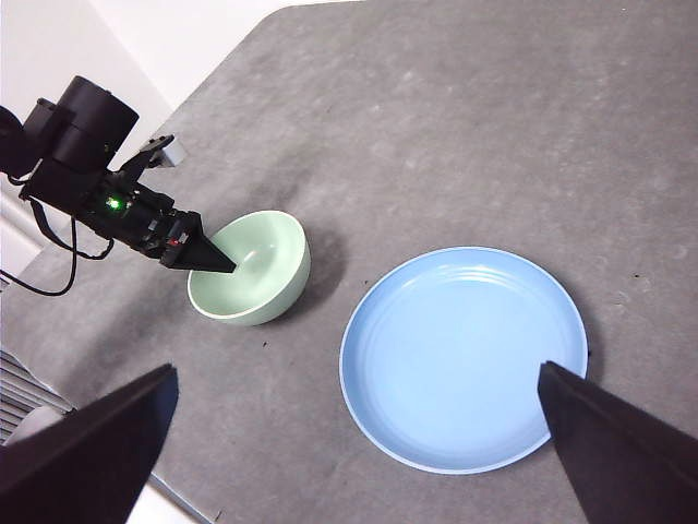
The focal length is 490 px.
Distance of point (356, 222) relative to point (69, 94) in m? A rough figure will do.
approximately 0.30 m
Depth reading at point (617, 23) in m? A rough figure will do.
approximately 0.60 m
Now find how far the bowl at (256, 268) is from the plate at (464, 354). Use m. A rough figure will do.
approximately 0.27 m
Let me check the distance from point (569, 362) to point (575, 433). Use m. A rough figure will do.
approximately 0.30 m
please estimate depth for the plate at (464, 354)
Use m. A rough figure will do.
approximately 0.42 m
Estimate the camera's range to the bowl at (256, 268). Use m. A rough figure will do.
approximately 0.57 m
